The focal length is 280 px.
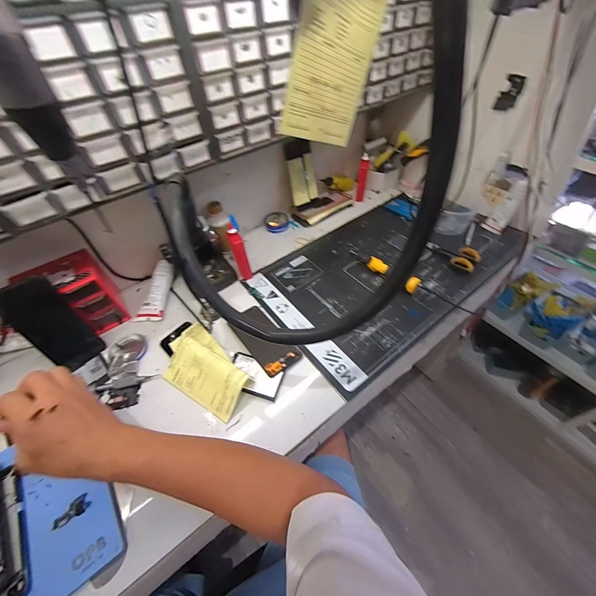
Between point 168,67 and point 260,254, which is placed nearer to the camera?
point 168,67

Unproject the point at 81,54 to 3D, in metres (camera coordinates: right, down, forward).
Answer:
(-0.236, -0.266, 0.302)

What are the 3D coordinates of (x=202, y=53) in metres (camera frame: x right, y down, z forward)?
(-0.123, -0.316, 0.358)

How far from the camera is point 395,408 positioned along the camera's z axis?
1.141 metres

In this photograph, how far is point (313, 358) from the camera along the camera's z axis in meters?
0.470

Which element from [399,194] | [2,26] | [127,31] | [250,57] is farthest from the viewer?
[399,194]

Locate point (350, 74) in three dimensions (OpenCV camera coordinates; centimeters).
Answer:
(5.6, -24.1, 29.7)

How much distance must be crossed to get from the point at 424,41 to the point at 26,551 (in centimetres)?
104.6

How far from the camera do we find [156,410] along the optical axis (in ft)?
1.427

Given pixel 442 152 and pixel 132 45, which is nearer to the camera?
pixel 442 152

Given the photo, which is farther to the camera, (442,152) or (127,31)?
(127,31)

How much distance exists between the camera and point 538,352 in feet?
3.181

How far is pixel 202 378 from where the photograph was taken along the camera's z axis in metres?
0.444

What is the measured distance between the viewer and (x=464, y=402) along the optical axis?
1.137 metres

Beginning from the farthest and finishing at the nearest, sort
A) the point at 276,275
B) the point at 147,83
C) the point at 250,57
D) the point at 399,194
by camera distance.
the point at 399,194 → the point at 276,275 → the point at 250,57 → the point at 147,83

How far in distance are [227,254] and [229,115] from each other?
0.951 feet

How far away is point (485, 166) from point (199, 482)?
0.824m

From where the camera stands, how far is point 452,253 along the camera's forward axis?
1.993 feet

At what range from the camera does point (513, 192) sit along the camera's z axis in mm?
615

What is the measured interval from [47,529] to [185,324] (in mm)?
311

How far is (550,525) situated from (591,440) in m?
0.355

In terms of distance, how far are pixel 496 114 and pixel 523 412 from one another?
1.070 metres

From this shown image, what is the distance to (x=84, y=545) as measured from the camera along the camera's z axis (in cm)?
32.7
